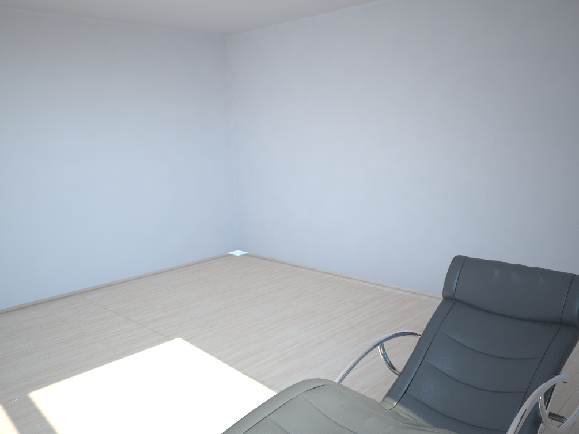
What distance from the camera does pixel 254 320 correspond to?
184 inches

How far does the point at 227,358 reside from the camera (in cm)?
391

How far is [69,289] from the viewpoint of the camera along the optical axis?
5560mm

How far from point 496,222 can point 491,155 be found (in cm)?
60

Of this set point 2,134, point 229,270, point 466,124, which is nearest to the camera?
point 466,124

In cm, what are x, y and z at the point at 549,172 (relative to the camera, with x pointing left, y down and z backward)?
(-214, -37, -420)

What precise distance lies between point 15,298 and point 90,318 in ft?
3.09

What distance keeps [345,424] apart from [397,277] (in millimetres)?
3695

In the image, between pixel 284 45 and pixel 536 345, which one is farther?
pixel 284 45

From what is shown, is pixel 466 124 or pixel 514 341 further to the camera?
pixel 466 124

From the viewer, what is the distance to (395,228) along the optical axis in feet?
17.5

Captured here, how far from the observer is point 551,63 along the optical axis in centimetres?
407

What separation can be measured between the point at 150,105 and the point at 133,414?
12.7ft

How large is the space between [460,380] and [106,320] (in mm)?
3417

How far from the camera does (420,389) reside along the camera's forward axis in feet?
8.34

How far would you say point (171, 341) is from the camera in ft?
14.0

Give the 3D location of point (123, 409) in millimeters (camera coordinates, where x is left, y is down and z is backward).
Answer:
(1058, 1225, -3248)

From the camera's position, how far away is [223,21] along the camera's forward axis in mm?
5803

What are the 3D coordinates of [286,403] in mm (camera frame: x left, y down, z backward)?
(13, 702, -1925)

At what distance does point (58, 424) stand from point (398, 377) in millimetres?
2067

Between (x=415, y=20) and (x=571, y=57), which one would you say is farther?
(x=415, y=20)

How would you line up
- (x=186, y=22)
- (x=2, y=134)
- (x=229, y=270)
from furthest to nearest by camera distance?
(x=229, y=270) → (x=186, y=22) → (x=2, y=134)

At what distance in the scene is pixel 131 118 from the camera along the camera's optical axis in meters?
5.88
